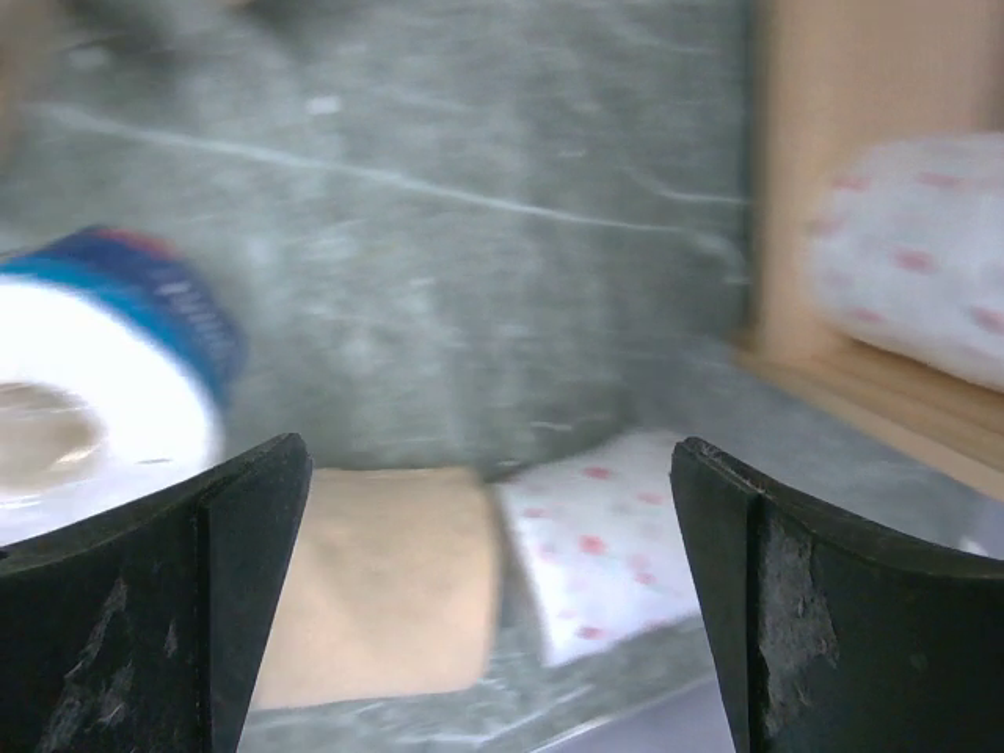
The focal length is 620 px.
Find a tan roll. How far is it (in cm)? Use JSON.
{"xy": [388, 603], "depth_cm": 27.8}
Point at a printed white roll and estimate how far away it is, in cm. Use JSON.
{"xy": [113, 383], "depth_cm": 20.1}
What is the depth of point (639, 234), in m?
0.366
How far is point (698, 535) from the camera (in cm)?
13.2
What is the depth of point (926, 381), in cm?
29.9
